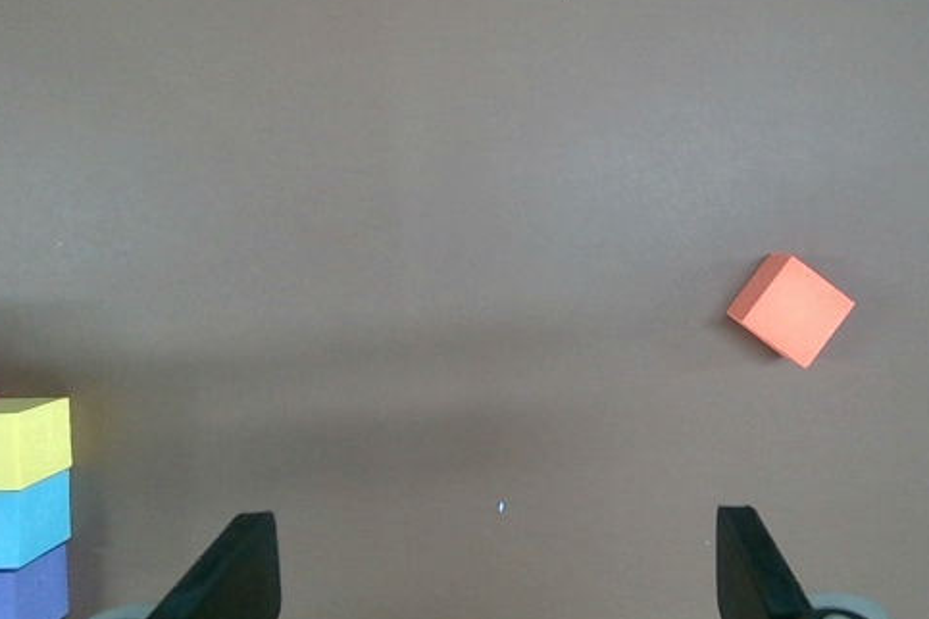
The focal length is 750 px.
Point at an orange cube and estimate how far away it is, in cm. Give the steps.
Position in the image: (787, 304)
Endpoints: (765, 341), (816, 273)
Apparent size = sqrt((816 - 765)^2 + (341 - 273)^2) = 85 px
True size: about 6.2 cm
Distance from the camera = focal length * true size / apparent size = 750 * 6.2 / 85 = 54.7 cm
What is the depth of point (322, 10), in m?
0.61
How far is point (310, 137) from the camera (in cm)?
61.7
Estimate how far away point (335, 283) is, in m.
0.62
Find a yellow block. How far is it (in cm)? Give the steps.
Position in the image: (0, 445)
Endpoints: (3, 400), (8, 488)
Apparent size = sqrt((8 - 3)^2 + (488 - 400)^2) = 88 px
True size: about 6.9 cm
Distance from the camera = focal length * true size / apparent size = 750 * 6.9 / 88 = 58.8 cm
